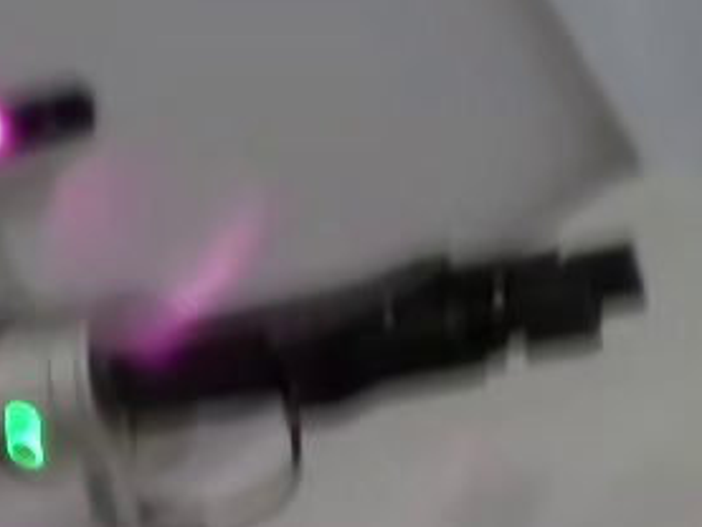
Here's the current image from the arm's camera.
| the surface at 685,155 depth from viewpoint | 816 millimetres |
| depth to the surface at 394,477 | 682 millimetres |
| camera-to-surface at 490,216 distance | 839 millimetres |
| the surface at 191,214 z distance from camera | 759 millimetres |
| measured depth of the surface at 206,26 | 751 millimetres |
| depth to the surface at 163,77 | 743 millimetres |
| the surface at 546,34 depth estimate | 833 millimetres |
